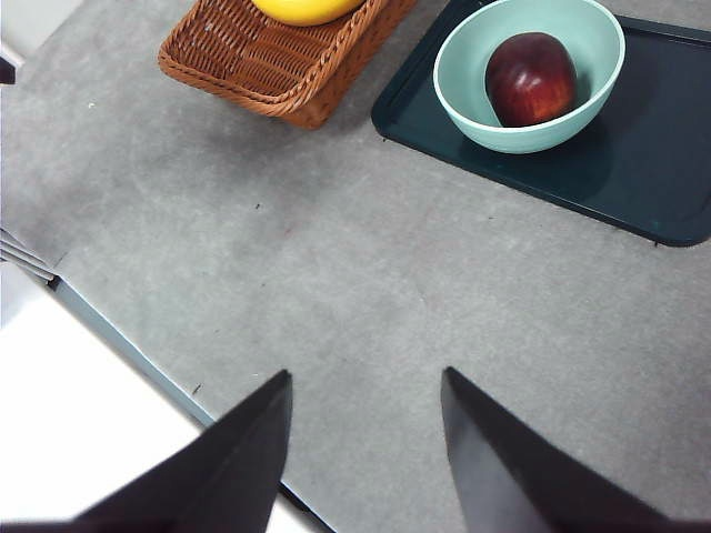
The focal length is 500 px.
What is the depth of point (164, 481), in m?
0.075
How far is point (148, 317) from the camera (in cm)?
41.9
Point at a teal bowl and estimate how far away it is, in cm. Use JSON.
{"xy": [589, 30], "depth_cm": 33.4}
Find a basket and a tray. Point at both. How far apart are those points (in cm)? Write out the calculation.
Basket: at (290, 72), depth ≈ 47.9 cm
Tray: at (633, 172), depth ≈ 33.1 cm
Offset across the image ≈ 27.7 cm
Depth offset = 47.9 - 33.1 = 14.8 cm
Total distance = √(offset across the image² + depth offset²) = √(27.7² + 14.8²) = 31.4 cm
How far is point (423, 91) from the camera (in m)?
0.423
